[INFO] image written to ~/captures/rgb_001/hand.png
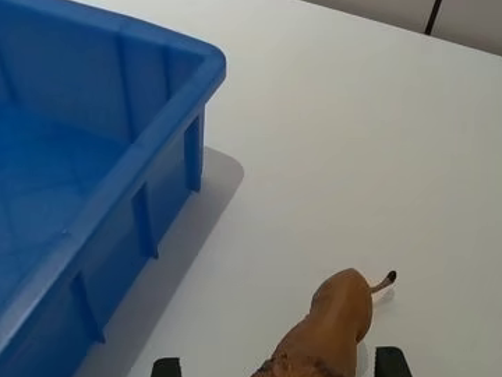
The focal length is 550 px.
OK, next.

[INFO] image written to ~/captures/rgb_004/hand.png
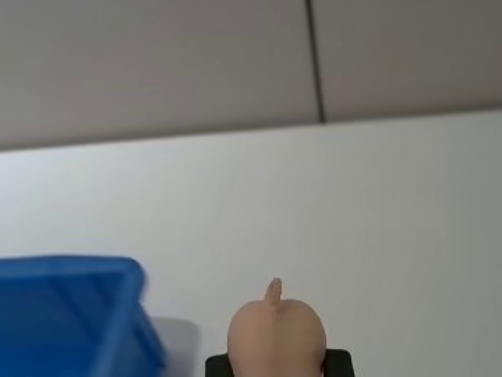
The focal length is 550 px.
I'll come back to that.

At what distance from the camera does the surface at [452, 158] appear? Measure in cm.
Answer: 39.4 centimeters.
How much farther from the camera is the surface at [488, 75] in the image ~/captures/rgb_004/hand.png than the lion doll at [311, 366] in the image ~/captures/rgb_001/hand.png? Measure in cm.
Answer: 24.7 centimeters.
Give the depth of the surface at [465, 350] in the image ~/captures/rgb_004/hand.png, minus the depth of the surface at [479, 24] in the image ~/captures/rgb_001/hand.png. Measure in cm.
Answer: -11.5 centimeters.
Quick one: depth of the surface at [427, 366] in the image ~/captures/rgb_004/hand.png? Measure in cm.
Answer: 28.4 centimeters.
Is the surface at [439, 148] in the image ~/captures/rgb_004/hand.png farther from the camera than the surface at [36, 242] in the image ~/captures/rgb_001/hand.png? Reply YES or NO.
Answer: YES.
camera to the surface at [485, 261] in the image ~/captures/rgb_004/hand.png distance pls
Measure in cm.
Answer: 32.6 centimeters.
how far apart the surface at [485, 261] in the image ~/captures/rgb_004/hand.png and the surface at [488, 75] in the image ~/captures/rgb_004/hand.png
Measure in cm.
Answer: 15.8 centimeters.
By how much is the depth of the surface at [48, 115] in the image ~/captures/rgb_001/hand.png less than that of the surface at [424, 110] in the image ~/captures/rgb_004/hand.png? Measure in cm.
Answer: 12.9 centimeters.
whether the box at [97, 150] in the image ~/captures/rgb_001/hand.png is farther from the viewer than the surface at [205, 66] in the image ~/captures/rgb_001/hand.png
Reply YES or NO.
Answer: YES.
